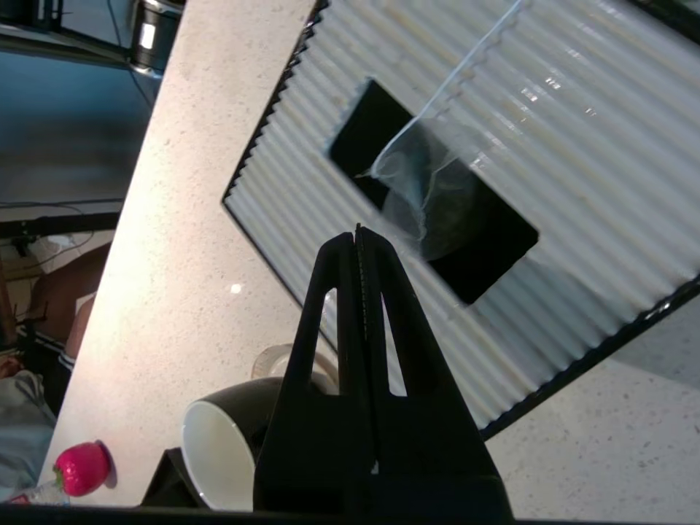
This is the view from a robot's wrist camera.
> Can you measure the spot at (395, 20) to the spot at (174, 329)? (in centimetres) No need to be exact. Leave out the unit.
46
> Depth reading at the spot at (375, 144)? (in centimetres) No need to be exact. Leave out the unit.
15
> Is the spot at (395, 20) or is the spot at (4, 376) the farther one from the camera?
spot at (4, 376)
